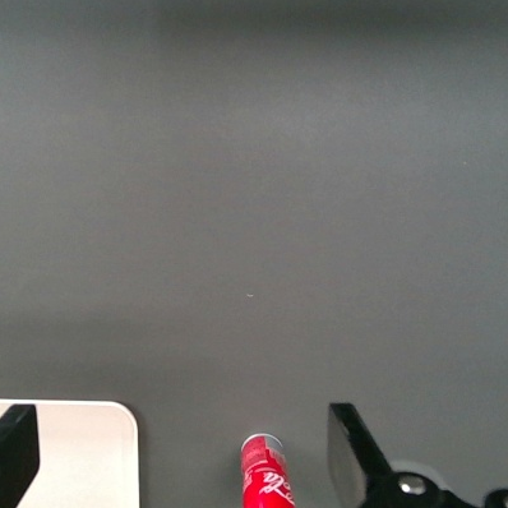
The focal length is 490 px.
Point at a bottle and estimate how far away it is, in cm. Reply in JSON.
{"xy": [266, 488], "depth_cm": 49.2}
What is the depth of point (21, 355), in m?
0.590
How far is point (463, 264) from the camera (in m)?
0.568
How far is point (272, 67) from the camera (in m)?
0.546
